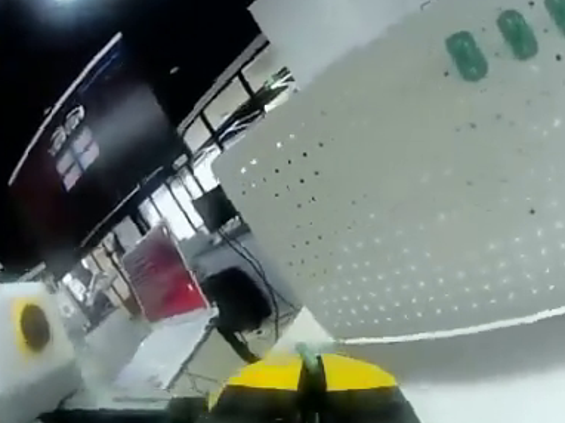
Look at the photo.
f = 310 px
Could you work out the distance between the point at 499,414 and the point at 505,73?
[A] 16.5cm
[B] 32.5cm
B

How far is the point at 108,348 from me, looking through this camera?
[A] 152.6cm
[B] 335.0cm
[C] 735.3cm
[D] 1614.1cm
B

Quick one: depth of the point at 432,144?
[A] 26.3cm
[B] 13.7cm
[C] 50.7cm
[D] 97.8cm
A

The point at 505,73 is how far from the camera?
[A] 9.1cm
[B] 19.2cm
B

